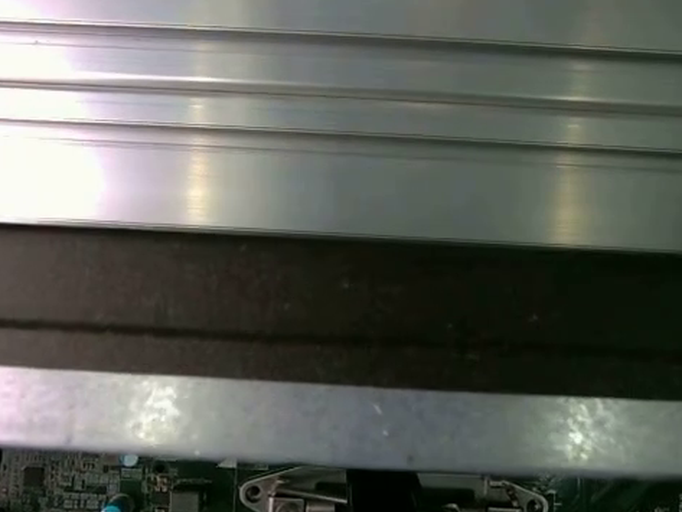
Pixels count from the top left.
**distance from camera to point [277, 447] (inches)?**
around 1.9 inches

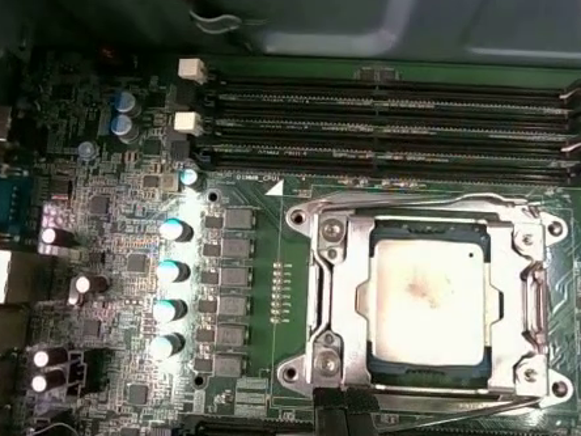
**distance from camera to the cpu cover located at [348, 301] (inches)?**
around 7.1 inches

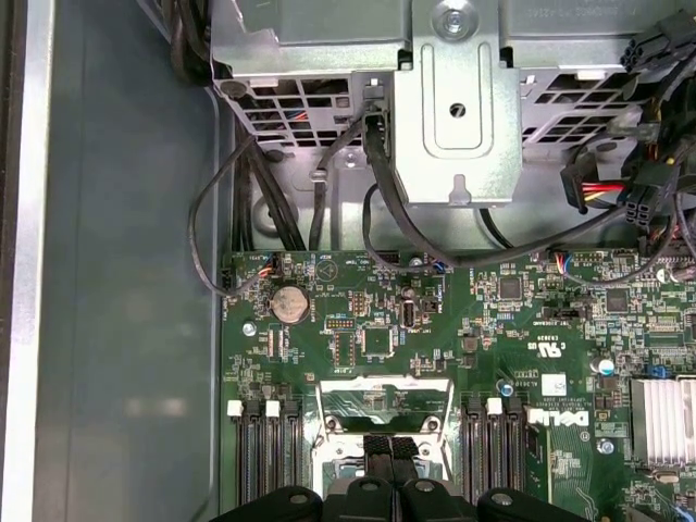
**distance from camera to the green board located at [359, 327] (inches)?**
around 9.5 inches

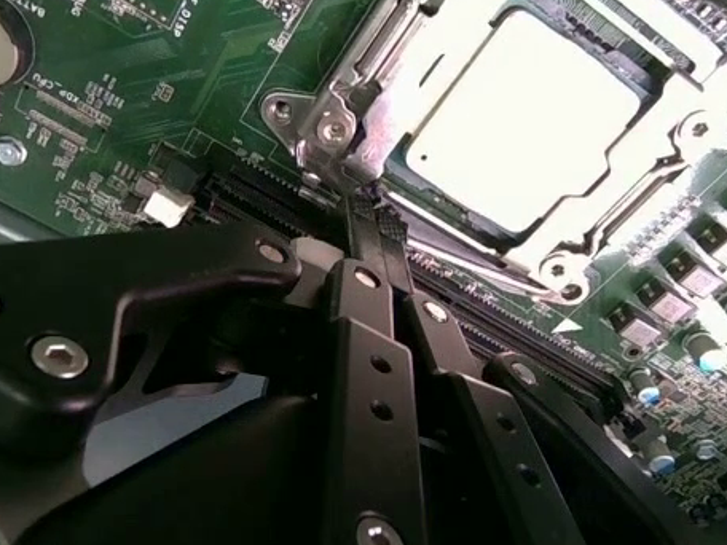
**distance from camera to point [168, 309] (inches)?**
around 3.6 inches

